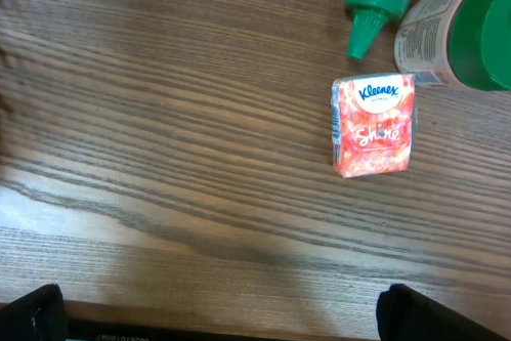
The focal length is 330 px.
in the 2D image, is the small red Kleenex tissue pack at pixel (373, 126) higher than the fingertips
Yes.
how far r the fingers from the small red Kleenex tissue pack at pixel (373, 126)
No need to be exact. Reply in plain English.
Straight-line range from the fingertips to the small red Kleenex tissue pack at pixel (373, 126): 0.20 m.
